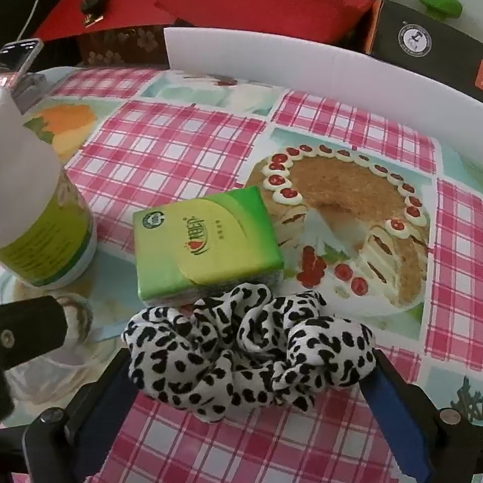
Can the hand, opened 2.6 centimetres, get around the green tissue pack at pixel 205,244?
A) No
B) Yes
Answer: A) No
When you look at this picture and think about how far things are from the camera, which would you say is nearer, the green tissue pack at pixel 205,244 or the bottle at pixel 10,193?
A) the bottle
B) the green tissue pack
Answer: A) the bottle
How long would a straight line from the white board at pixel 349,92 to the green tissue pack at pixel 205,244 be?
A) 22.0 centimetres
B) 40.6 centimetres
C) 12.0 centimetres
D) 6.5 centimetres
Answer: A) 22.0 centimetres
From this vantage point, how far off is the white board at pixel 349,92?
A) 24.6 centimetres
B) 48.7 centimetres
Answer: A) 24.6 centimetres
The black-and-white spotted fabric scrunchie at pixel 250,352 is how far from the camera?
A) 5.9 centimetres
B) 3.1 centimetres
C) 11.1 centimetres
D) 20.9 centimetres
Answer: C) 11.1 centimetres
